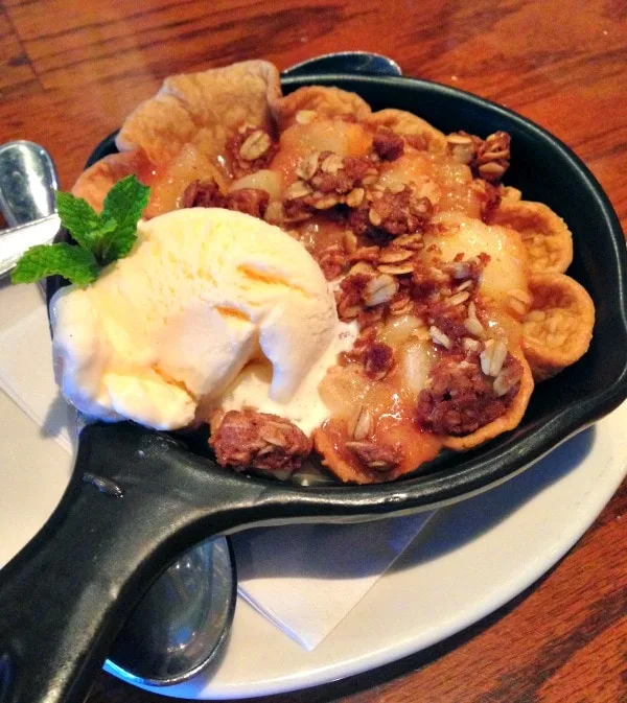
- How far is the dessert in skillet near (318, 283) from me, looking through this camera? (Unit: mm) A rough figure will do.
= 277
- Need the closer of the scoop of vanilla ice cream near (191, 319) and the spot at (221, 148) to the camera.
= scoop of vanilla ice cream near (191, 319)
- how far away is the mint sprig near (88, 235) from the camera in this shot
(Unit: mm) A rough figure will do.
= 268
- Checking: how far is the green mint leaf near (55, 264) from my camera right now? (Unit: mm) A rough figure will do.
= 264
